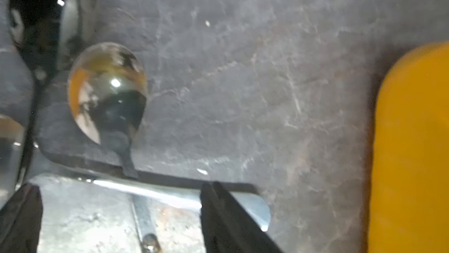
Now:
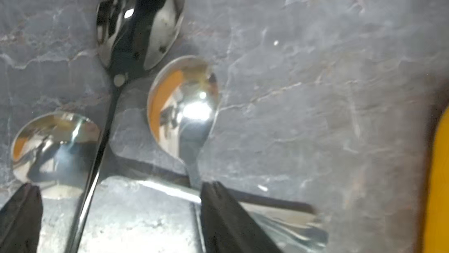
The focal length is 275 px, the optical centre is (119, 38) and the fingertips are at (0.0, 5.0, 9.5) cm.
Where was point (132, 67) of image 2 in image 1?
[47, 60]
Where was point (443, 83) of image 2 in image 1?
[383, 51]
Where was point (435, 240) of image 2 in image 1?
[378, 209]
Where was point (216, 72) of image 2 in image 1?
[145, 58]
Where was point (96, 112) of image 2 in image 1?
[19, 109]
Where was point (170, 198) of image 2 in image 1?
[105, 190]
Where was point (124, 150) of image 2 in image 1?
[53, 146]
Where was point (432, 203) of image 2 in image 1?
[375, 172]
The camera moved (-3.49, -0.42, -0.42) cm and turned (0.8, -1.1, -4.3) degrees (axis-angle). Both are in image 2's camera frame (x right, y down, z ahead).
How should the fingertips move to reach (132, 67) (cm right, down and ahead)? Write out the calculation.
In image 1: (47, 60)
Lens distortion: small
Corrected for the turn = (47, 60) rotated by (-0.8, 1.1, 4.3) degrees = (51, 59)
Disparity in x = 51 - 132 = -81 px
Pixels from centre = 51 - 119 = -68 px
Depth = (focal length · move right - pixels from centre · move ahead) / disparity = (275 · (-3.49) - (-68) · (-0.42)) / (-81) = (-959.75 - 28.56) / (-81) = -988.31 / (-81) = 12.2 cm
Right of the camera = (x - centre x) · depth / focal length = (132 - 119) · 12.2 / 275 = 0.6 cm
Down from the camera = (y - centre y) · depth / focal length = (67 - 38) · 12.2 / 275 = 1.3 cm
Offset = (right, down, depth) - fingertips = (0.6, 1.3, 12.2) - (0.0, 5.0, 9.5) = (0.6, -3.7, 2.7) cm
Would the fingertips close on that exact spot? no
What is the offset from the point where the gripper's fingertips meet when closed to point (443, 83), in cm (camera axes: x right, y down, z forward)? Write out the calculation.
In image 1: (383, 51)
Lens distortion: small
Corrected for the turn = (383, 51) rotated by (-0.8, 1.1, 4.3) degrees = (392, 75)
Disparity in x = 392 - 443 = -51 px
Pixels from centre = 392 - 119 = 273 px
Depth = (focal length · move right - pixels from centre · move ahead) / disparity = (275 · (-3.49) - 273 · (-0.42)) / (-51) = (-959.75 - (-114.66)) / (-51) = -845.09 / (-51) = 16.6 cm
Right of the camera ≈ 19.6 cm
Down from the camera ≈ 2.5 cm
Offset = (right, down, depth) - fingertips = (19.6, 2.5, 16.6) - (0.0, 5.0, 9.5) = (19.6, -2.5, 7.1) cm
Would the fingertips close on that exact spot? no
